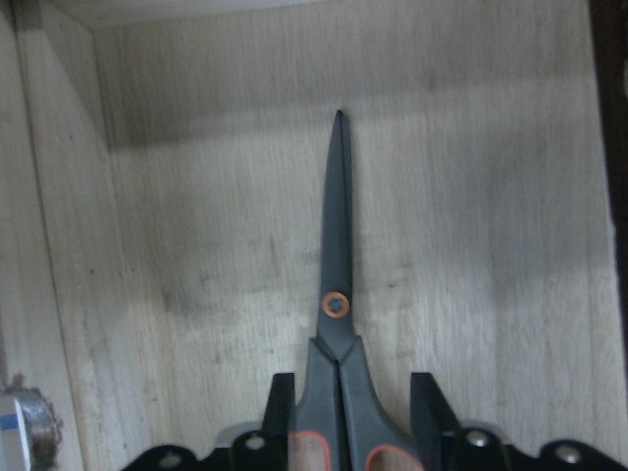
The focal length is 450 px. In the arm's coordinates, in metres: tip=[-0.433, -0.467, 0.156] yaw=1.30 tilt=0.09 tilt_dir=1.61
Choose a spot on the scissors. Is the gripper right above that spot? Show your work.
Scissors: pixel (340, 417)
Going straight down, the gripper lands at: (340, 371)
Offset right in the picture ≈ 0.001 m
Offset up in the picture ≈ -0.021 m
Picture right, in the arm's axes = (cos(yaw), sin(yaw)) = (cos(1.30), sin(1.30)) = (0.267, 0.964)
Picture up, in the arm's axes = (-sin(yaw), cos(yaw)) = (-0.964, 0.267)
Move = offset right * picture right + offset up * picture up = 0.001 * (0.267, 0.964) + (-0.021) * (-0.964, 0.267) = (0.021, -0.005) m
Goal = tip + move = (-0.433, -0.467) + (0.021, -0.005) = (-0.412, -0.472) m
Distance to move = sqrt(0.021^2 + (-0.005)^2) = 0.022 m
Lined up (within 0.02 m)? 0.022 >= 0.02, so no
